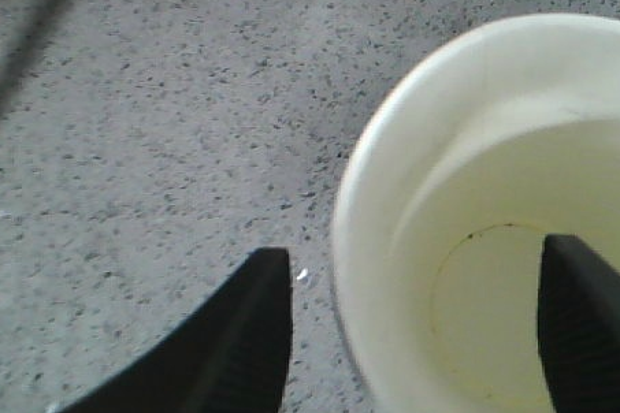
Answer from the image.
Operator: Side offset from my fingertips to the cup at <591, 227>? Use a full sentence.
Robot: To line the gripper up with the cup at <591, 227>, it needs to move 5.3 centimeters to the right.
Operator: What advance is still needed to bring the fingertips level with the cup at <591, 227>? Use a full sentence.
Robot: The fingertips would come level with the cup at <591, 227> after a forward move of 6.7 centimeters.
